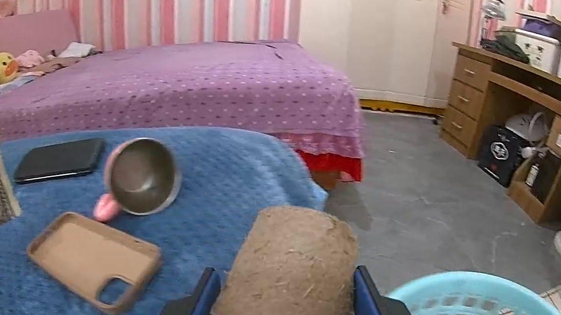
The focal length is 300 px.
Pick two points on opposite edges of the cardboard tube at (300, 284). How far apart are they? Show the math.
True span ≈ 4.8 cm
Endpoints: (237, 255), (352, 308)
Span in pixels = √((352 - 237)² + (308 - 255)²) = 127 px
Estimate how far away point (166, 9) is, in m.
2.331
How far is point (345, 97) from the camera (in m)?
0.980
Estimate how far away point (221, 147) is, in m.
0.405
